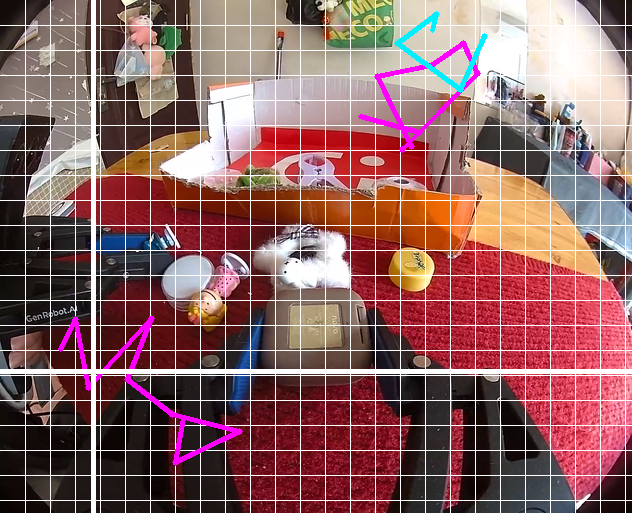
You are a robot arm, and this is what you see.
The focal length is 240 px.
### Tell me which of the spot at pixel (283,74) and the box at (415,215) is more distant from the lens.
the spot at pixel (283,74)

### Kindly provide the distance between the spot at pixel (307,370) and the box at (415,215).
~4.4 inches

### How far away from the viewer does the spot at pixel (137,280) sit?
~5.6 inches

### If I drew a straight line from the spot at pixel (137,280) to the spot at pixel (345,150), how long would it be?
~11.6 inches

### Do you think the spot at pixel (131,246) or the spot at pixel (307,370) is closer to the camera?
the spot at pixel (307,370)

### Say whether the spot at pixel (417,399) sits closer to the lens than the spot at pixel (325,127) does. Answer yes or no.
yes

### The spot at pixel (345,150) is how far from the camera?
~12.4 inches

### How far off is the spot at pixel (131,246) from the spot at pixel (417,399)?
~7.5 inches

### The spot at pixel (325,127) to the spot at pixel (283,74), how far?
~43.0 inches

